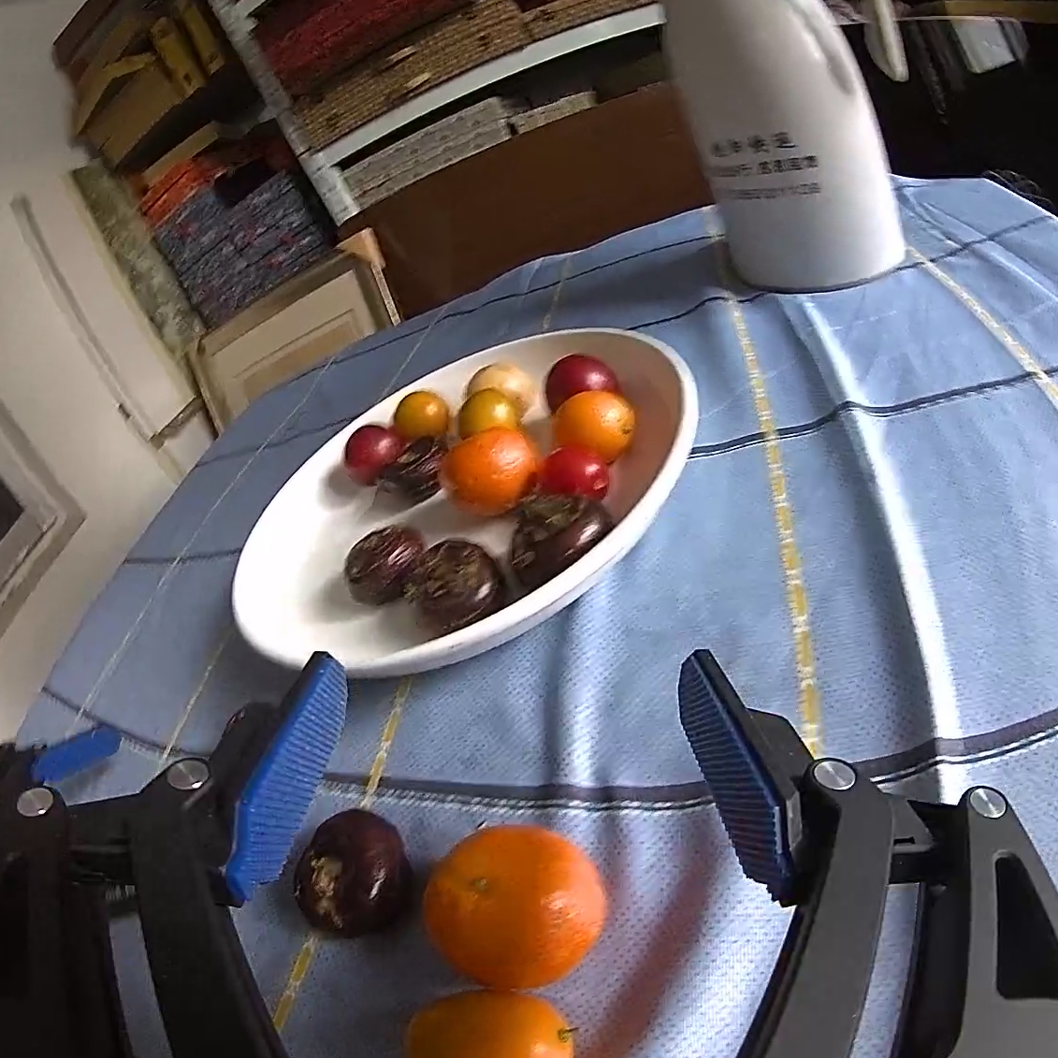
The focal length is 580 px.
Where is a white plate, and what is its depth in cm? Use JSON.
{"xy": [289, 598], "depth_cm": 28.6}
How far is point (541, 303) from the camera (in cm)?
52.2
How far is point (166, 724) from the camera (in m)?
0.28
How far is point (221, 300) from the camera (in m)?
1.42
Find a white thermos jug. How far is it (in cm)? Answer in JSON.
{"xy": [768, 78], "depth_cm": 25.3}
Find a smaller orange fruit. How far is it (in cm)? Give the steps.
Location: (596, 420)
Opposite edges: (557, 409), (632, 436)
Size in pixels = √((632 − 557)² + (436 − 409)²) = 80 px
Real size ≈ 3.6 cm
Distance = focal length × real size ÷ size in pixels = 580 × 3.6 ÷ 80 = 26.1 cm
